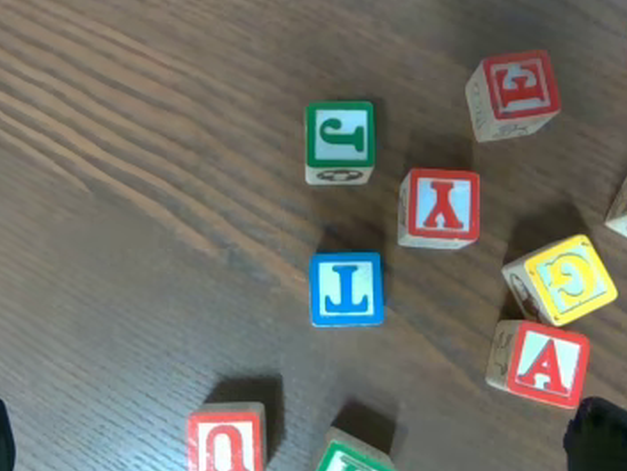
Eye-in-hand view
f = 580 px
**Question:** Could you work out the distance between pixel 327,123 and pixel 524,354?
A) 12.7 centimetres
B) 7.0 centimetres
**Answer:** A

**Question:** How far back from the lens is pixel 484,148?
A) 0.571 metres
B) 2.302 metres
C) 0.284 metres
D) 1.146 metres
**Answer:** C

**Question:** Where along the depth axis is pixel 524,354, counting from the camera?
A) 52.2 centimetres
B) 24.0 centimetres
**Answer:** B

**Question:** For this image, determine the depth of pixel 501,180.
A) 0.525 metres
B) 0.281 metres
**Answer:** B

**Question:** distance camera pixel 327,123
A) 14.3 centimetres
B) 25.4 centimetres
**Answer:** B

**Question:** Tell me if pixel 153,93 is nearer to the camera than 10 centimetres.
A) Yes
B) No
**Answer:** B

